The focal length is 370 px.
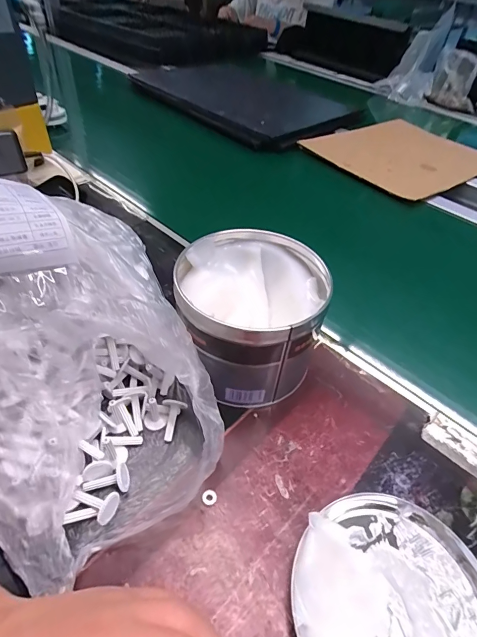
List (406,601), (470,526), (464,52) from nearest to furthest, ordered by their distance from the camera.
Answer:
(406,601) → (470,526) → (464,52)

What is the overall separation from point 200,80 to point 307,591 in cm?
121.7

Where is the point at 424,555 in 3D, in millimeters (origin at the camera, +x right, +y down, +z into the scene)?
(130, 166, 261)

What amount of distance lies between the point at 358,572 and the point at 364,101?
1274mm

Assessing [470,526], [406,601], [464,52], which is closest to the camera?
[406,601]

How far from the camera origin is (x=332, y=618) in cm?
22.1

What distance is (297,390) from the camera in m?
0.345

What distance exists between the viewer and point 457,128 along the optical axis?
112.1cm

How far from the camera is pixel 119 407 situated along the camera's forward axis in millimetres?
311

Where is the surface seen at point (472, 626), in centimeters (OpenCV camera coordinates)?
(14.7, 19.4, 23.5)

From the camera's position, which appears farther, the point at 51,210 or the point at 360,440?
the point at 360,440

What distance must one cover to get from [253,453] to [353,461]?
0.082 meters

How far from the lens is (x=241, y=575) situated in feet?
0.804

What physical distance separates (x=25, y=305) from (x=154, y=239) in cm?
24.8

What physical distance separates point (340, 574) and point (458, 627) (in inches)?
3.25

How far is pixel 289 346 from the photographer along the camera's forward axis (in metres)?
0.280

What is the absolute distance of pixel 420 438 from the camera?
1.061 ft

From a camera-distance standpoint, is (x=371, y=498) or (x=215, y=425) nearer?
(x=215, y=425)

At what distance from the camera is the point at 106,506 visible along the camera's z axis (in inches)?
10.03

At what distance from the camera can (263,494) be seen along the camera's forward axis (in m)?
0.281

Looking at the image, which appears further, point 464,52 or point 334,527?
point 464,52

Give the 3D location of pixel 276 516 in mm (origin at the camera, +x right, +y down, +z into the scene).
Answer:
(28, 144, 272)

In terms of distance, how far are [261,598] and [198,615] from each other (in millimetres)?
74
